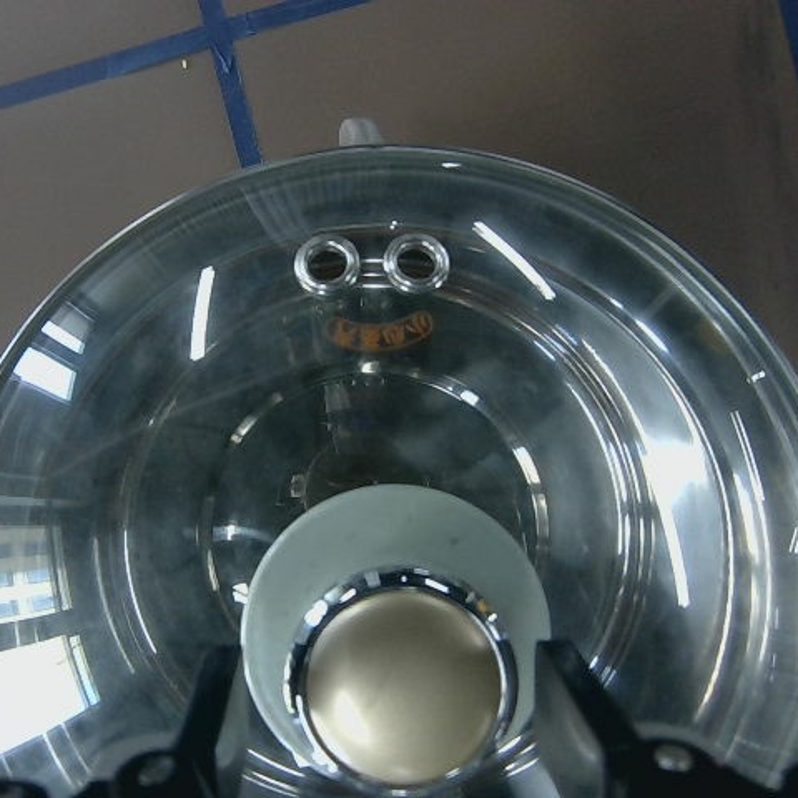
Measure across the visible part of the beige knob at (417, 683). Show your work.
Actual span ≈ 3.6 cm
Opposite edges: (308, 711), (497, 664)
Apparent span = √((497 - 308)² + (711 - 664)²) = 195 px
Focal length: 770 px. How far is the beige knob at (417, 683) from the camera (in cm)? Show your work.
Depth = focal length × actual span / apparent span = 770 × 3.6 / 195 = 14.2 cm
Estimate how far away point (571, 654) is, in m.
0.146
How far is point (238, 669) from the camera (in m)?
0.143
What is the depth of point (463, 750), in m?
0.141
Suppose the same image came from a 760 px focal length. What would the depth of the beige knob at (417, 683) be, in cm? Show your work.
Depth = focal length × actual span / apparent span = 760 × 3.6 / 195 = 14.0 cm
